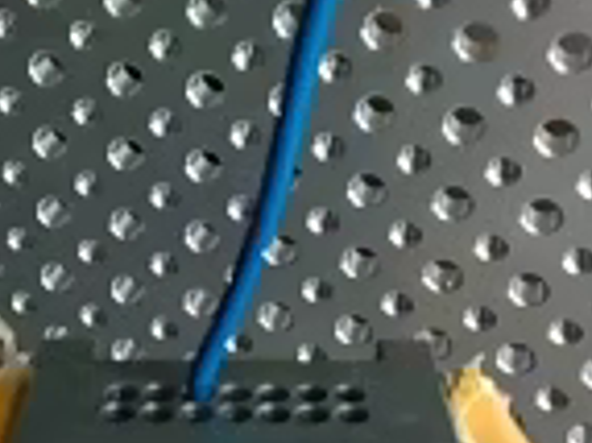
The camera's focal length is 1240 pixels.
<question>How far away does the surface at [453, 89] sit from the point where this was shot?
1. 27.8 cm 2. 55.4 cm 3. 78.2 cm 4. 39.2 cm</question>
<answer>1. 27.8 cm</answer>
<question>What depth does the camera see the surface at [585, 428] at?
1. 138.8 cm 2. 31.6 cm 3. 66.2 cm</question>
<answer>2. 31.6 cm</answer>
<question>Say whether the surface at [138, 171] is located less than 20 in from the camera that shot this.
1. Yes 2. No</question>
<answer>1. Yes</answer>
